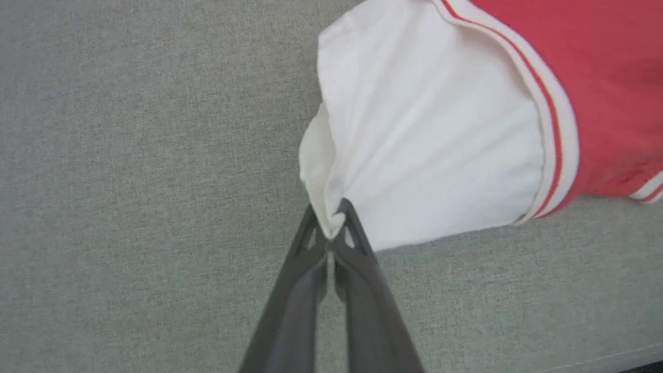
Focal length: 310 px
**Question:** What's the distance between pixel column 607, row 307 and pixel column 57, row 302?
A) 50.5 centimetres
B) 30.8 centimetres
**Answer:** B) 30.8 centimetres

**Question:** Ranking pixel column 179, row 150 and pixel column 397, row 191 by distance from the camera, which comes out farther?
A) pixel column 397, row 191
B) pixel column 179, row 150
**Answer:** B) pixel column 179, row 150

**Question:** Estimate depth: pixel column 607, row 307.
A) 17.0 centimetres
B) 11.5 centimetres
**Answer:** A) 17.0 centimetres

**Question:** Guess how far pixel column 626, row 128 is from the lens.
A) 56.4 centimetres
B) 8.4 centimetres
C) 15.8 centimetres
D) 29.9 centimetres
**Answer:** C) 15.8 centimetres

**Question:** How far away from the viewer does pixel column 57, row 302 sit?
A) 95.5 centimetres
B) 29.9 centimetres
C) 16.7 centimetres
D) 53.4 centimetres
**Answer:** C) 16.7 centimetres

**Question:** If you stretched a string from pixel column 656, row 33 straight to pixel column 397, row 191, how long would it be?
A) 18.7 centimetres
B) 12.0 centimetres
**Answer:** A) 18.7 centimetres

